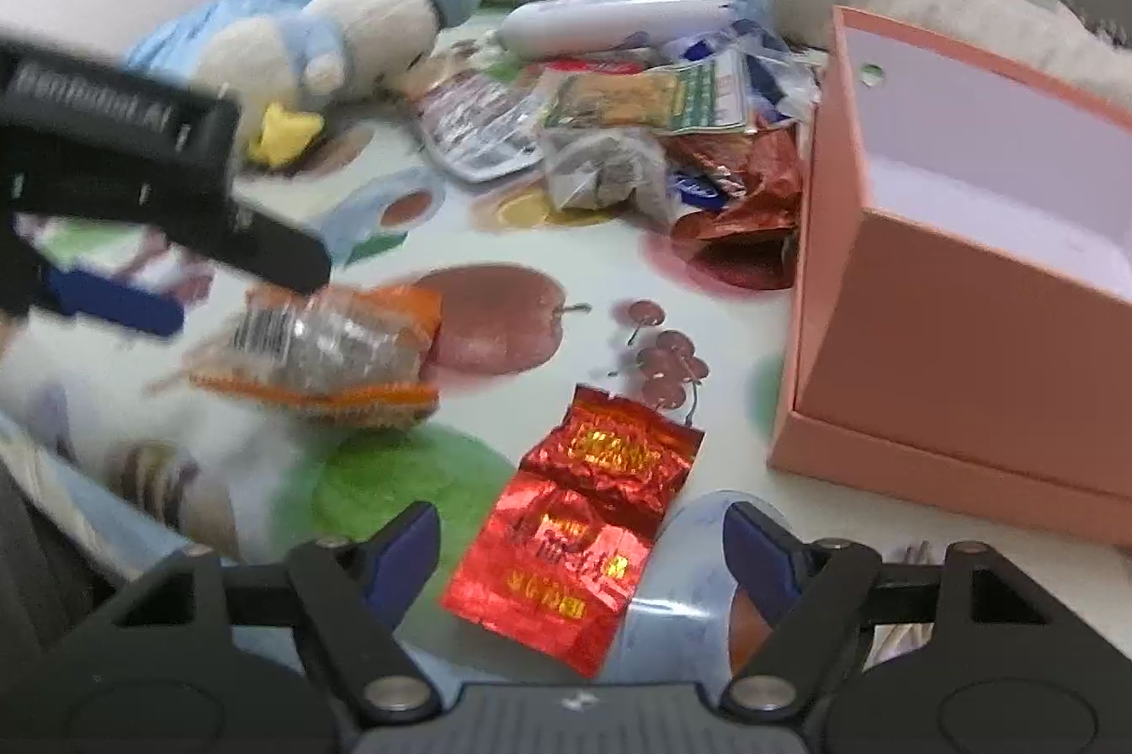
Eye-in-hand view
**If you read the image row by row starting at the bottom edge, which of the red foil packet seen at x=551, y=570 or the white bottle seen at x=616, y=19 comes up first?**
the red foil packet

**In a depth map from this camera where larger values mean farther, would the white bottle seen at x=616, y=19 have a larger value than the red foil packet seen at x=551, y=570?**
yes

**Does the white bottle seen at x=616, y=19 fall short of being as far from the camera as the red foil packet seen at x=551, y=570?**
no

